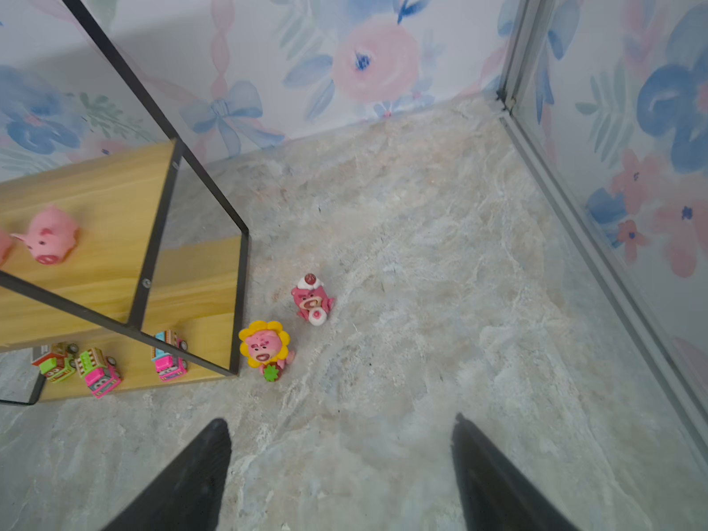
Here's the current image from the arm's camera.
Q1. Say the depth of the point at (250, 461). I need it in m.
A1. 0.316 m

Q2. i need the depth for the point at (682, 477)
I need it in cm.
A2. 26.7 cm

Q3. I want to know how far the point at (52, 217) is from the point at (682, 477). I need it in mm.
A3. 575 mm

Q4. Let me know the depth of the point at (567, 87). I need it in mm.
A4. 438 mm

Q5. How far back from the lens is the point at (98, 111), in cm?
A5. 47.7 cm

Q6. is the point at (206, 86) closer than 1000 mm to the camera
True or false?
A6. true

